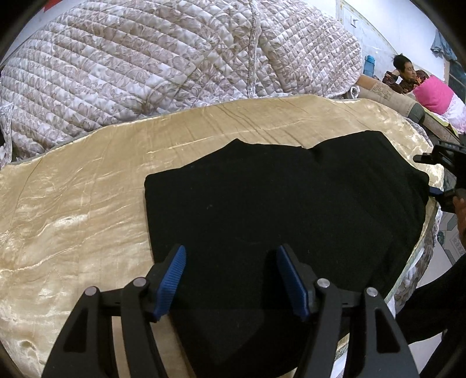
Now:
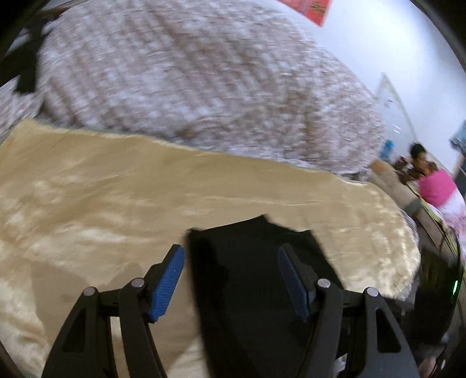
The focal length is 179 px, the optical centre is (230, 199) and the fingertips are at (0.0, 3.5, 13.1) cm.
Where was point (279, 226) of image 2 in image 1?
[260, 145]
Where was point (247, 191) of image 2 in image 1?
[217, 129]
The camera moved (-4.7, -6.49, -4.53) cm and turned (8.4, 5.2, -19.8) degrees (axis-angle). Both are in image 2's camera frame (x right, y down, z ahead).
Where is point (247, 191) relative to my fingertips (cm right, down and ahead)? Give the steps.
In image 1: (217, 129)
Lens distortion: too large to triangulate
Estimated depth: about 34.0 cm
Right of the camera = (x - centre x) * depth / focal length = (247 - 230) * 34.0 / 179 = 3.2 cm
Down from the camera = (y - centre y) * depth / focal length = (191 - 199) * 34.0 / 179 = -1.5 cm
Offset = (right, down, depth) - fingertips = (3.2, -1.5, 34.0) - (0.0, 3.5, 13.1) = (3.2, -5.0, 20.9) cm
Between the fingers? no
